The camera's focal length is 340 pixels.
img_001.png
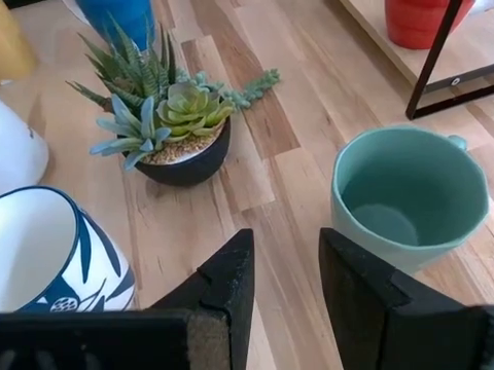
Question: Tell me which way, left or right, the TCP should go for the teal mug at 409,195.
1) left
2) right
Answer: 2

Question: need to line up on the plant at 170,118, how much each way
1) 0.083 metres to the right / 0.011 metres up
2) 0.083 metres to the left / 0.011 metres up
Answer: 2

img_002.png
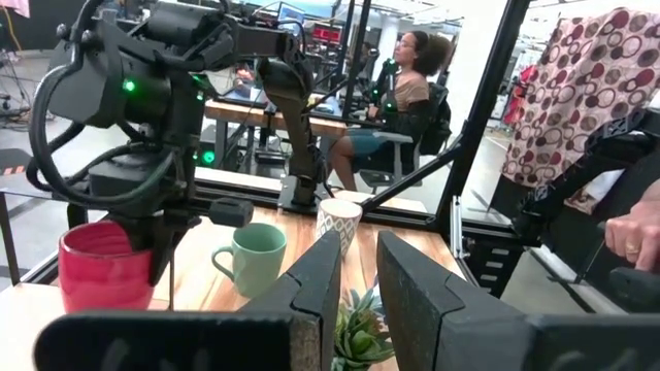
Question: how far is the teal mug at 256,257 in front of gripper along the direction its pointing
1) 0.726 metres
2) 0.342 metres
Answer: 2

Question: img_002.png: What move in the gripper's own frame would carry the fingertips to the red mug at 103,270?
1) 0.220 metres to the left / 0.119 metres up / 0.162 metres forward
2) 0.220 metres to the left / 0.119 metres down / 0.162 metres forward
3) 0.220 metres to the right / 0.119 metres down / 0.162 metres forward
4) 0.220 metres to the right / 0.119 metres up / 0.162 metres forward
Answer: 2

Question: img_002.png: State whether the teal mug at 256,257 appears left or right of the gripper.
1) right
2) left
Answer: 2

